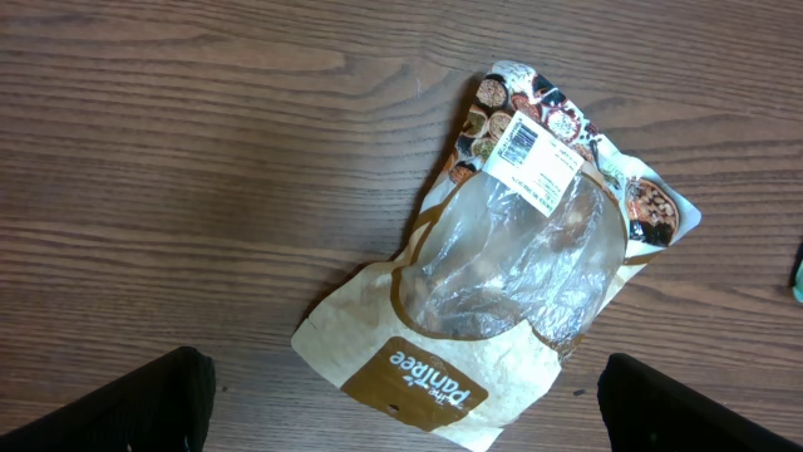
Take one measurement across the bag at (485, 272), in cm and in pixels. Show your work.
Physical span ≈ 21.2 cm
Edge pixels: (371, 406), (603, 135)
Apparent span = √((603 − 371)² + (406 − 135)²) = 357 px
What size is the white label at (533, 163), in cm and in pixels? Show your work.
Physical span ≈ 4.4 cm
Edge pixels: (499, 139), (566, 187)
Apparent span = √((566 − 499)² + (187 − 139)²) = 82 px
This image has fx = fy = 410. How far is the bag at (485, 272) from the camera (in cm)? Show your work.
Distance = focal length × physical span ÷ apparent span = 410 × 21.2 ÷ 357 = 24.3 cm
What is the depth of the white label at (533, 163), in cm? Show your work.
Distance = focal length × physical span ÷ apparent span = 410 × 4.4 ÷ 82 = 22.0 cm
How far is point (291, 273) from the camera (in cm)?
26.0
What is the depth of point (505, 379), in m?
0.23
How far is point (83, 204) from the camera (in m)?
0.24
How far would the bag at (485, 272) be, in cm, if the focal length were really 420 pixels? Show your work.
Distance = focal length × physical span ÷ apparent span = 420 × 21.2 ÷ 357 = 24.9 cm
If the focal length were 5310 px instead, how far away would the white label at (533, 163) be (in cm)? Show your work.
Distance = focal length × physical span ÷ apparent span = 5310 × 4.4 ÷ 82 = 284.9 cm
